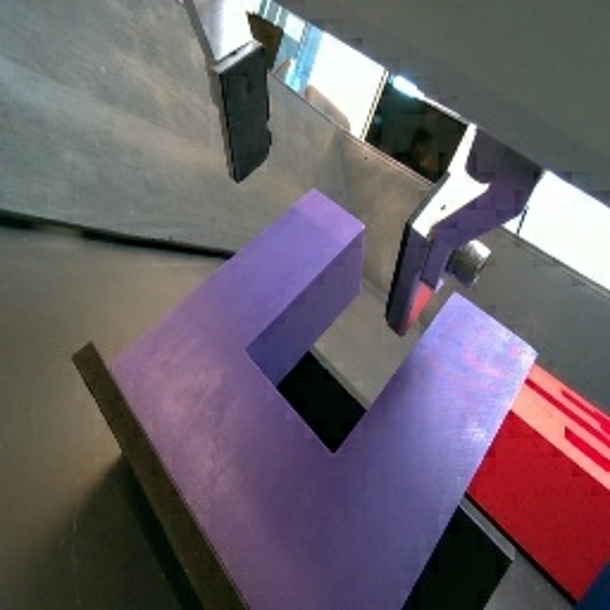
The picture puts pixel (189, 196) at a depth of 33cm.
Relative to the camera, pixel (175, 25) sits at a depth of 36cm.
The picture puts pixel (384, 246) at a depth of 59cm.
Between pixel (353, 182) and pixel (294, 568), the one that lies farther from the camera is pixel (353, 182).
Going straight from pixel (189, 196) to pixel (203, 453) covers 24cm.
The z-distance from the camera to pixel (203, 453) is 13cm.
